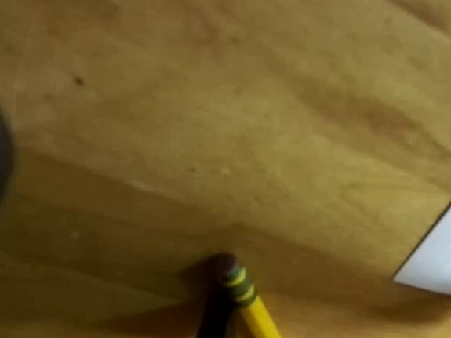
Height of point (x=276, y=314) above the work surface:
0.000 metres
